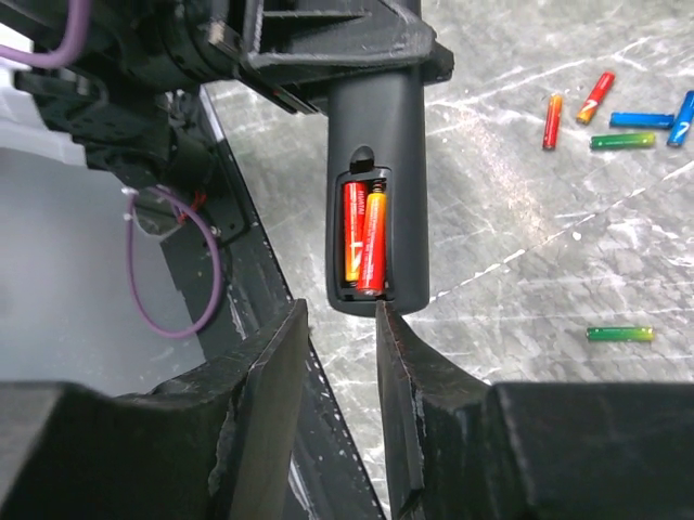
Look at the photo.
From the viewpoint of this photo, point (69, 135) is 332 millimetres away.
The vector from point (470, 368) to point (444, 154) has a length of 195 millimetres.
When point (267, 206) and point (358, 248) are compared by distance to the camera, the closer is point (358, 248).
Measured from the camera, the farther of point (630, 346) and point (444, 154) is point (444, 154).
